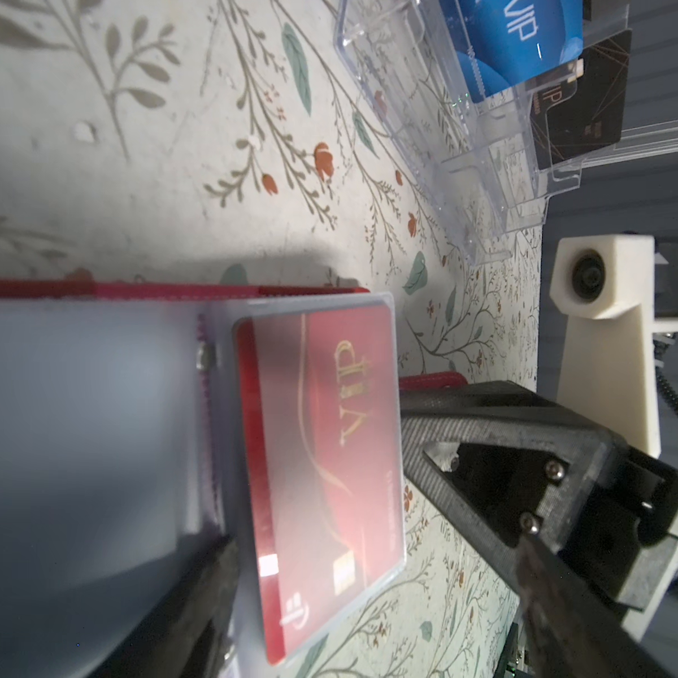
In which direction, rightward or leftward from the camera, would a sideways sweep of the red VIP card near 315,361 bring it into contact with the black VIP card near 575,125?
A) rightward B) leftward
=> A
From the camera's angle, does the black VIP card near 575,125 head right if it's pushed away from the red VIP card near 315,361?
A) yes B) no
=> A
